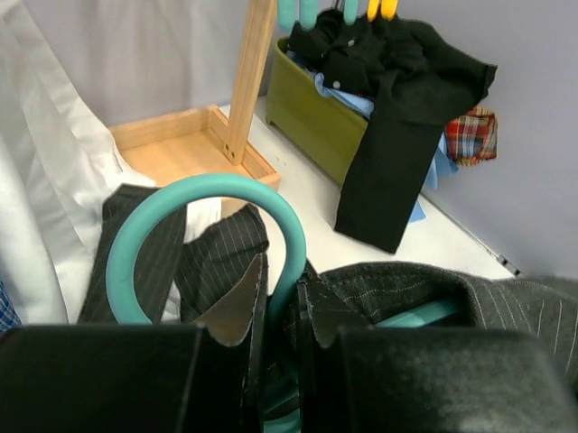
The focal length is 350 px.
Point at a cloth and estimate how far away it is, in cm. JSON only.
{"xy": [472, 134], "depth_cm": 58.4}
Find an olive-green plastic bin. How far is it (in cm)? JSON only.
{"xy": [321, 126], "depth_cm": 67.1}
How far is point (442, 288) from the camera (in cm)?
15.0
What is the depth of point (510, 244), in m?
0.743
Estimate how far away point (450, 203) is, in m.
0.780
